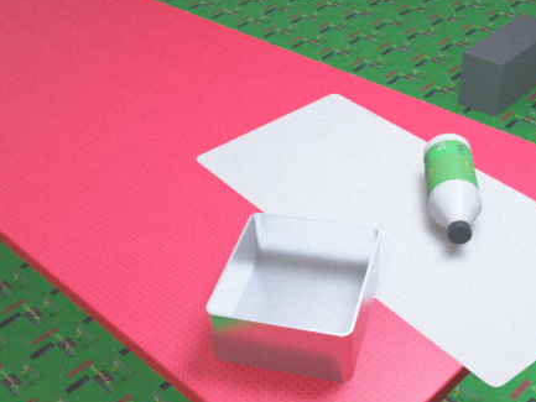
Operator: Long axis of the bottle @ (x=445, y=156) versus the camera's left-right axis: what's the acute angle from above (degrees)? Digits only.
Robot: 85
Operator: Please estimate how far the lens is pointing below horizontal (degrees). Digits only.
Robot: 37
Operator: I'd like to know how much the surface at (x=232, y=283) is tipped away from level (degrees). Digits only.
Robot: 90
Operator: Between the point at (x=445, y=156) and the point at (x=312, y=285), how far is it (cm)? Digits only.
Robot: 27
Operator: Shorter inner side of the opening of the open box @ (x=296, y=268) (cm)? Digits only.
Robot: 16
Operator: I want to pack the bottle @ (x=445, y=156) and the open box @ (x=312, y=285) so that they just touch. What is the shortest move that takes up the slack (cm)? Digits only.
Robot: 10
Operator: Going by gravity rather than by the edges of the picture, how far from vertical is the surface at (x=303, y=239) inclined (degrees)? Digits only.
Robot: 0
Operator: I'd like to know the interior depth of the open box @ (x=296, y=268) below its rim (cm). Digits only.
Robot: 7
